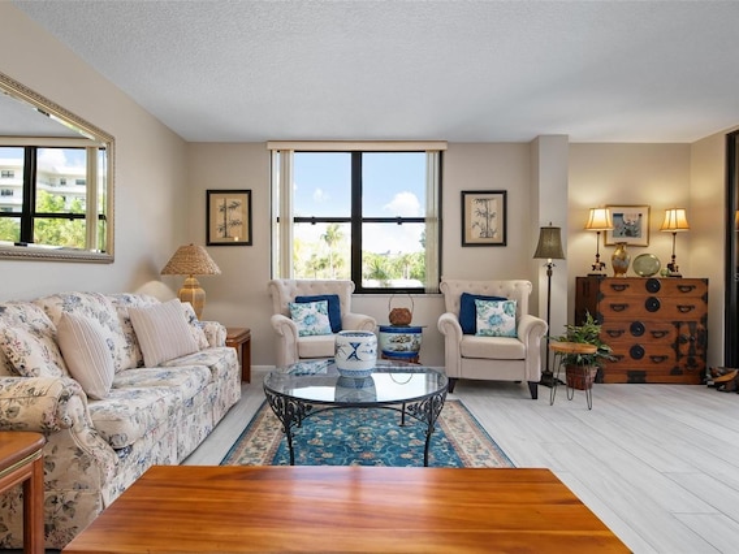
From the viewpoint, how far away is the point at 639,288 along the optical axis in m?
4.18

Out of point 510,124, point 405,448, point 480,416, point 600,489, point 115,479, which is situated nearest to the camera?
point 115,479

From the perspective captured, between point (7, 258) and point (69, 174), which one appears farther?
point (69, 174)

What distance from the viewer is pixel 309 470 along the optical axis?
114 centimetres

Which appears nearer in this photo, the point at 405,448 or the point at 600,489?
the point at 600,489

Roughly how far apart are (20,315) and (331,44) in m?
2.28

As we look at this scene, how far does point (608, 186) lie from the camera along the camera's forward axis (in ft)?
15.5

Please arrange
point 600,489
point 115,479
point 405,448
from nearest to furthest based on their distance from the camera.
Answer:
1. point 115,479
2. point 600,489
3. point 405,448

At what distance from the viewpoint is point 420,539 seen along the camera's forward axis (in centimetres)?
86

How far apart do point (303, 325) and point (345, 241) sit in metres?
1.25

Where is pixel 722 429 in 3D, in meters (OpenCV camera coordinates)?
(2.44, 1.06, 2.99)

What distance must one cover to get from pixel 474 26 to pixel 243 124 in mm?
2449

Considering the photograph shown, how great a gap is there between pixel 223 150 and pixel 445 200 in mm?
2525

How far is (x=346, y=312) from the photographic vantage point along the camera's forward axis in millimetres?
4330

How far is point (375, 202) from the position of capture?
15.9 ft

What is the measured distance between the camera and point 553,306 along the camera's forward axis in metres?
4.45

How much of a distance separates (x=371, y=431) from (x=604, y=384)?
2621 mm

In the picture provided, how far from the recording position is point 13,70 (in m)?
2.32

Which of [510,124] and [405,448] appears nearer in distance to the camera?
[405,448]

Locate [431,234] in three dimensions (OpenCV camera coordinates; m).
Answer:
(0.68, -0.47, 4.72)

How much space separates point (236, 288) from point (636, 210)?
14.6 feet

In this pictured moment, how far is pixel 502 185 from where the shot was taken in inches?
187

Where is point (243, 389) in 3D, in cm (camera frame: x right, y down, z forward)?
(-115, 103, 390)
